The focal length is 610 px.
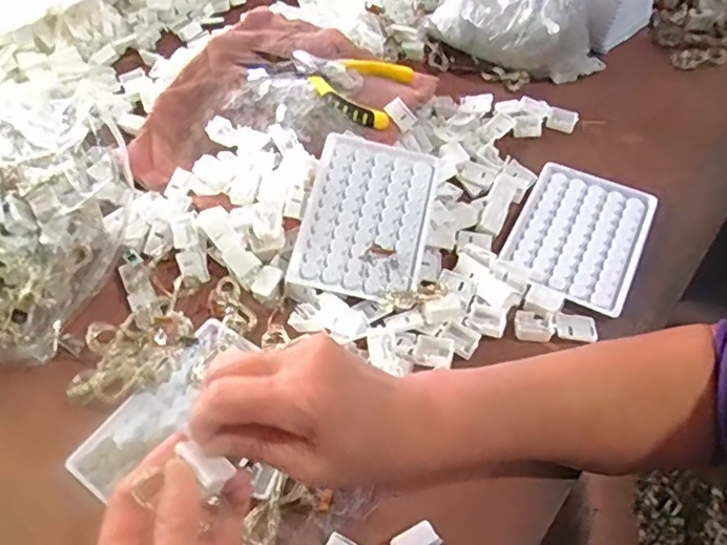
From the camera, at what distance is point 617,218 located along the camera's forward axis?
19.51 inches

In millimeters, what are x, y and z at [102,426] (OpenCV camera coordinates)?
(-169, 99, 407)

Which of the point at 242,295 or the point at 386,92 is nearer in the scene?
the point at 242,295

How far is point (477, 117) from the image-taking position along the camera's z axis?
0.572 m

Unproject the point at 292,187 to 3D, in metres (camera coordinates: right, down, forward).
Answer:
(-0.056, -0.068, 0.485)

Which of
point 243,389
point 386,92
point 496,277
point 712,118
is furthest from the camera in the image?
point 712,118

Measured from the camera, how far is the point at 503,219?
1.630ft

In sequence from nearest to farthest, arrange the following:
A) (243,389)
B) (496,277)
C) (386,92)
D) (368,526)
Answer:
(243,389)
(368,526)
(496,277)
(386,92)

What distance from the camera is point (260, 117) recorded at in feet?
1.720

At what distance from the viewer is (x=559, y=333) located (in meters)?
0.432

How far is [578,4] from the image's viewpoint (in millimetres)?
582

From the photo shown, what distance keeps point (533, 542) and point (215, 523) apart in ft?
0.583

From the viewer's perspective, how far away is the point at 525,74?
23.85 inches

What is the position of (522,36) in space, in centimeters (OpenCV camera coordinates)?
(15.5, -23.1, 58.0)

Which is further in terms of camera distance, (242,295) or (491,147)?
(491,147)

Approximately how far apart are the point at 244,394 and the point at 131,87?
45.5cm

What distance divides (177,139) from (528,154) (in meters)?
0.320

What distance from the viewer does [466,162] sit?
1.761ft

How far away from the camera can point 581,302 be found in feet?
1.473

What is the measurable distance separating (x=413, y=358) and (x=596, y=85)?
0.372m

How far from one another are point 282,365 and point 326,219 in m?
0.195

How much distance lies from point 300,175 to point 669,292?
0.301 meters

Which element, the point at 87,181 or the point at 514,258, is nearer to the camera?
the point at 514,258
